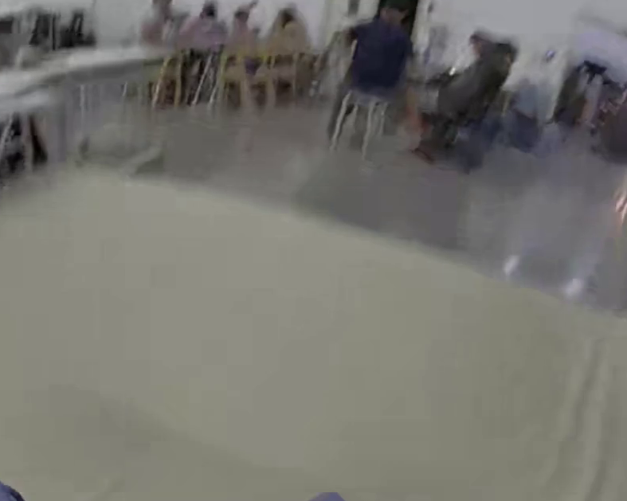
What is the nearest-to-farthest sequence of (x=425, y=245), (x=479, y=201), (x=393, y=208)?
(x=425, y=245), (x=393, y=208), (x=479, y=201)

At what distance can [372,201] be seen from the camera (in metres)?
2.861

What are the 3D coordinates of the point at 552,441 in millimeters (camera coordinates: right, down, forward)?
(380, 287, 601)

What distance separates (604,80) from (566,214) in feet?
11.638

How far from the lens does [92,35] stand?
7.428m

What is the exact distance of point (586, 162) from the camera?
5.992 metres

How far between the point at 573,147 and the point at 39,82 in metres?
6.647

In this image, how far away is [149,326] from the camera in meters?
0.738

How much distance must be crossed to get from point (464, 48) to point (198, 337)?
647.6 cm

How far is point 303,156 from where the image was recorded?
3.571 m

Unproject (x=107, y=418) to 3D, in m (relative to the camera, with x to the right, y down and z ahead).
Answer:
(-0.289, 0.221, 0.554)

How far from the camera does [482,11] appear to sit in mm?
5632

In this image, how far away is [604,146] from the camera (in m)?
5.826

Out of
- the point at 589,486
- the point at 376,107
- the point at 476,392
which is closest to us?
the point at 589,486

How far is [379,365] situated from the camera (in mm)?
723

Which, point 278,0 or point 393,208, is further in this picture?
point 278,0

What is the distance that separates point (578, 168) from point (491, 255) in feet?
13.647

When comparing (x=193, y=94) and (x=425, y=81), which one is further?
(x=193, y=94)

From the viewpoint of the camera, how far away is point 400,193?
3.094 m

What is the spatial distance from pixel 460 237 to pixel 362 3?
499.0 cm

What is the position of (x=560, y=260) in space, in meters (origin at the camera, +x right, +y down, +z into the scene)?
(1.559, 0.008, 2.608)

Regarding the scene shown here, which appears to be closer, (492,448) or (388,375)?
(492,448)

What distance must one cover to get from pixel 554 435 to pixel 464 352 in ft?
0.747
